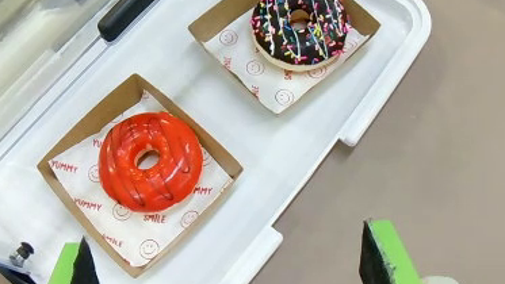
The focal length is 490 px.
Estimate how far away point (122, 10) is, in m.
0.29
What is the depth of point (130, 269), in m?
0.38
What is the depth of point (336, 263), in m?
0.39
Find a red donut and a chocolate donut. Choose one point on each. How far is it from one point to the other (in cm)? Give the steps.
Red donut: pixel (157, 187), depth ≈ 39.8 cm
Chocolate donut: pixel (302, 0), depth ≈ 46.2 cm
Gap in the image plane ≈ 21.2 cm
Depth gap = 46.2 − 39.8 = 6.4 cm
Total distance = √(gap in the image plane² + depth gap²) = √(21.2² + 6.4²) = 22.1 cm
